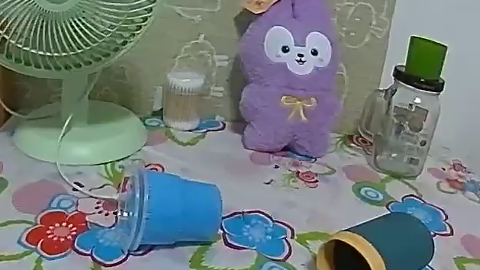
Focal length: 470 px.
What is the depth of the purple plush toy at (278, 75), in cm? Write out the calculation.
True span ≈ 11.9 cm
Edge pixels: (245, 76), (335, 74)
Apparent span = √((335 - 245)² + (76 - 74)²) = 90 px
Distance = focal length × true span / apparent span = 470 × 11.9 / 90 = 62.1 cm
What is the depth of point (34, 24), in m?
0.418
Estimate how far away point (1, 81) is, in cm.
62.9
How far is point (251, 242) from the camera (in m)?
0.439
